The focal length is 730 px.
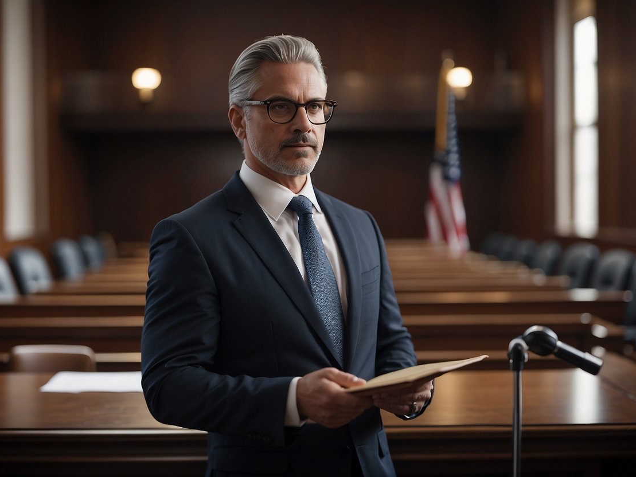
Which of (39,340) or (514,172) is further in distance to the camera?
(514,172)

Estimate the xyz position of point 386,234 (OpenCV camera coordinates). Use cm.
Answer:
(116, -7, 1237)

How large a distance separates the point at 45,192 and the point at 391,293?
9392mm

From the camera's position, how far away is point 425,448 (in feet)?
6.19

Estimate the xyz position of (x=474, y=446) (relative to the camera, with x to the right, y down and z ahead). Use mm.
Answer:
(407, 542, 1893)

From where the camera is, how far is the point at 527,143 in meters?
10.7

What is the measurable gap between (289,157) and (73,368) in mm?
1652

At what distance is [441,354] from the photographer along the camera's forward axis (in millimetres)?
3088

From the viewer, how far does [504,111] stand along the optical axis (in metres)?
10.9

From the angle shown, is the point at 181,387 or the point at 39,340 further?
the point at 39,340

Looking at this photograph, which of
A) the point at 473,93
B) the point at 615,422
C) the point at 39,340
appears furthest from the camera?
the point at 473,93

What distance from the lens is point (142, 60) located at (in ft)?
39.9

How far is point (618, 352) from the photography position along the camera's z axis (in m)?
3.34

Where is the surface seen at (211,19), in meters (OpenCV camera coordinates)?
(-1.78, -3.68, 12.18)

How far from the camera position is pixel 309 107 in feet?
4.65

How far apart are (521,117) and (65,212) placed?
6963mm

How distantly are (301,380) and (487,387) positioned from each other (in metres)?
1.19

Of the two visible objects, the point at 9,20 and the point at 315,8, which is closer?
the point at 9,20

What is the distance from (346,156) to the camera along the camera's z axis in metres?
12.1

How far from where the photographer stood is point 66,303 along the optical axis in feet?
13.4

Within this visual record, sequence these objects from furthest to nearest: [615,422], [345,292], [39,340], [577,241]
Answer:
[577,241] → [39,340] → [615,422] → [345,292]

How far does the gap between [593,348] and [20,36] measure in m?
8.60

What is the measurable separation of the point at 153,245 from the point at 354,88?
9.77 m
